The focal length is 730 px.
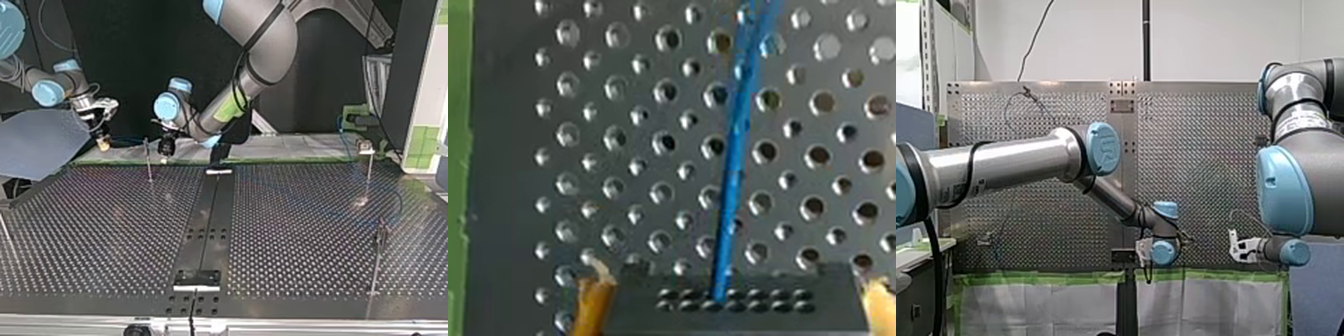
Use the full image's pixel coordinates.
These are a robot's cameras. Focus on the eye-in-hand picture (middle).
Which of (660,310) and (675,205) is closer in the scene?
(660,310)

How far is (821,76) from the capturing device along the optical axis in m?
0.268

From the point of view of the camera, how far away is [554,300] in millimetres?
313

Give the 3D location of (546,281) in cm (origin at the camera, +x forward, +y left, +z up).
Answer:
(31.2, 5.3, -4.8)

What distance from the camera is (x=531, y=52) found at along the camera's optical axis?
0.976 feet

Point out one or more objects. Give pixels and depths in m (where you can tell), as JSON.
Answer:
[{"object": "connector", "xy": [736, 320], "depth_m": 0.112}, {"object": "blue cable", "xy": [729, 179]}]

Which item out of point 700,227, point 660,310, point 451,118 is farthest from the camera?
point 451,118

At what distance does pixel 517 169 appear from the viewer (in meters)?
0.307

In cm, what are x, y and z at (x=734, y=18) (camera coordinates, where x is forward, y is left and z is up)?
(27.3, -2.3, 5.5)

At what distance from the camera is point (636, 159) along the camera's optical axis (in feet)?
0.961

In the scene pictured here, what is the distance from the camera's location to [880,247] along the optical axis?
0.271 meters

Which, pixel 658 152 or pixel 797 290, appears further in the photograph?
pixel 658 152

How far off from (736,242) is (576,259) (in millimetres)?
69

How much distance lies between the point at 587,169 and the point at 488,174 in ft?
0.145

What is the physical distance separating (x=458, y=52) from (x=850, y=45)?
0.156 meters

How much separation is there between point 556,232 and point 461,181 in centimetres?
4.6

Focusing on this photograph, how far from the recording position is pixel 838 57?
0.869ft

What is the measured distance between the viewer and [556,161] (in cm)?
30.2
